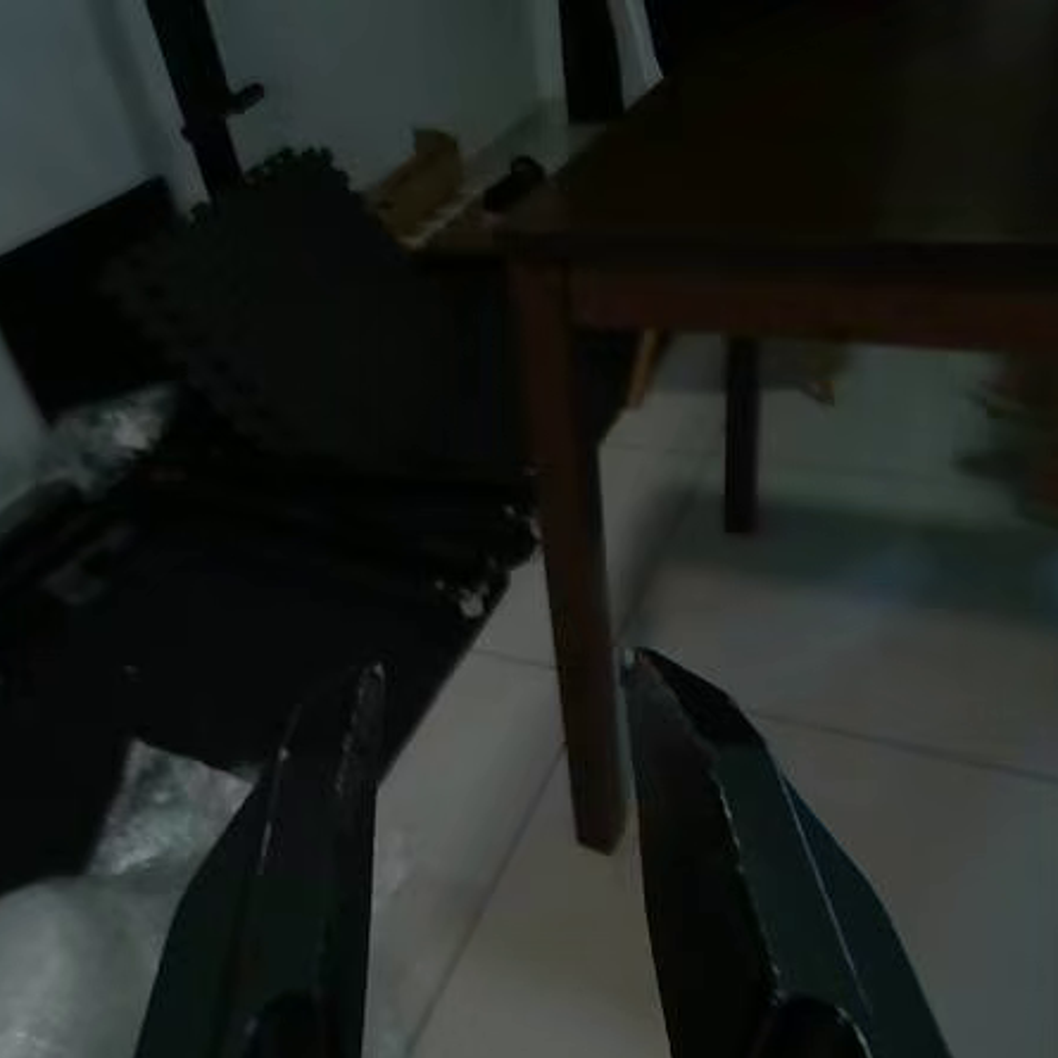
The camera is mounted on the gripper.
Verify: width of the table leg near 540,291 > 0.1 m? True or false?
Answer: false
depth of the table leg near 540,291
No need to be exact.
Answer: roughly 0.70 m
